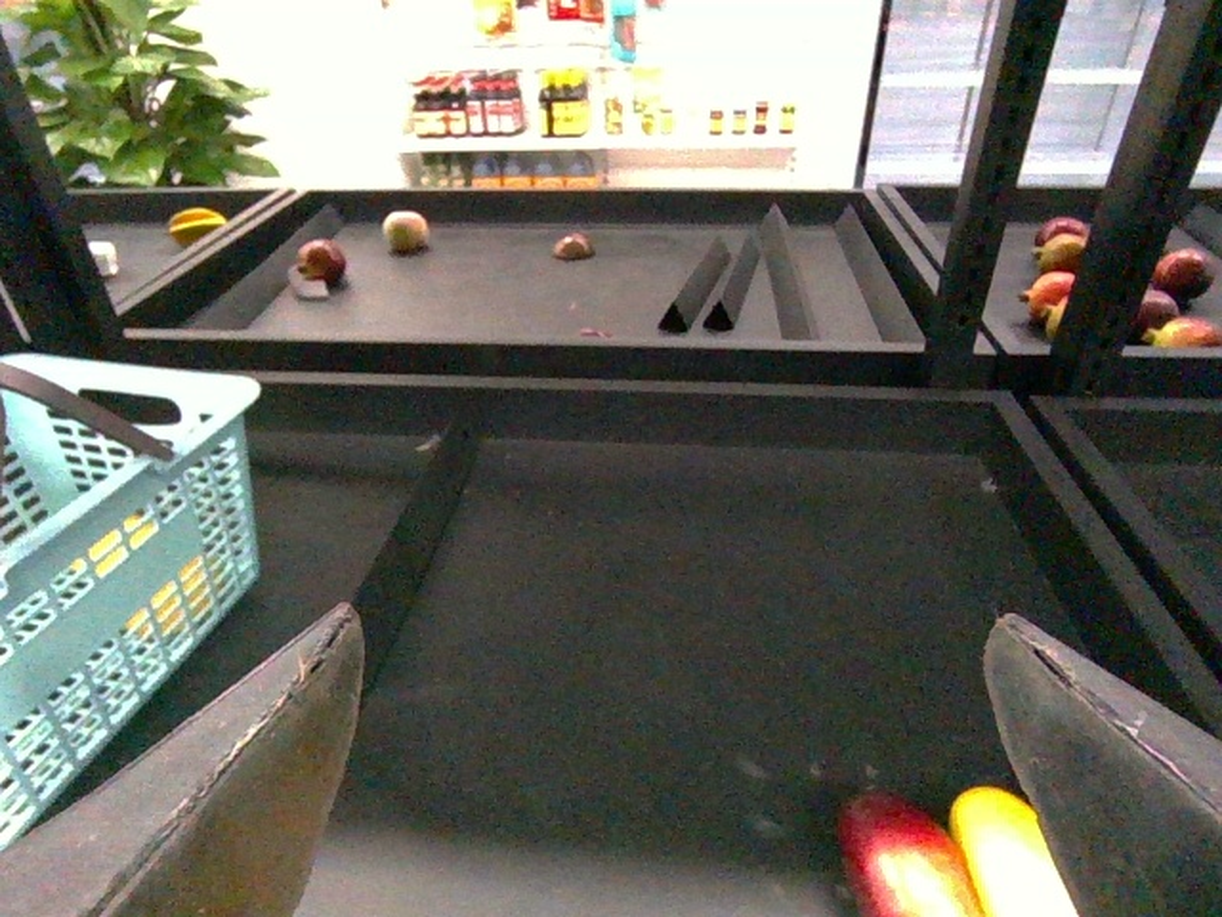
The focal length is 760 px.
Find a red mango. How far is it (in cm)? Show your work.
Location: (898, 853)
Edges: (848, 880), (955, 844)
Apparent span = √((955 − 848)² + (880 − 844)²) = 113 px
True span ≈ 6.5 cm
Depth = focal length × true span / apparent span = 760 × 6.5 / 113 = 43.7 cm
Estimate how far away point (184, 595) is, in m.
0.575
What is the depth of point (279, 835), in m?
0.078
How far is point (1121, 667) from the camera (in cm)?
57.5
